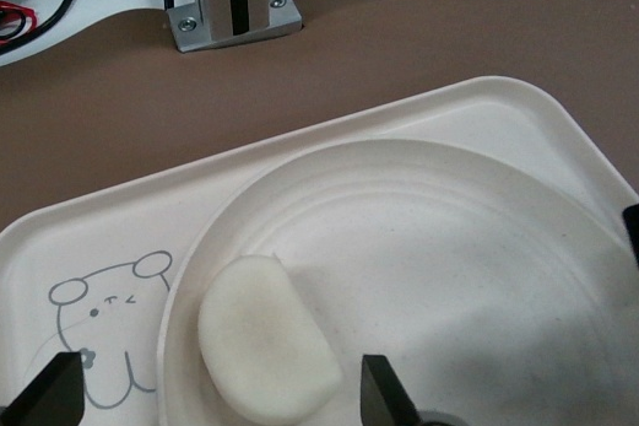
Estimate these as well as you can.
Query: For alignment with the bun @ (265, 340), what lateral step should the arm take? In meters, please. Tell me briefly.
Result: Roughly 0.015 m right for the bun @ (265, 340).
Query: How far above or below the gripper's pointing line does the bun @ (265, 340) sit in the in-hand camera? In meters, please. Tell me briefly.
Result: 0.014 m up in the wrist view.
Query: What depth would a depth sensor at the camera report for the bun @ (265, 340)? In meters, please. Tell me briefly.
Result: 0.166 m.
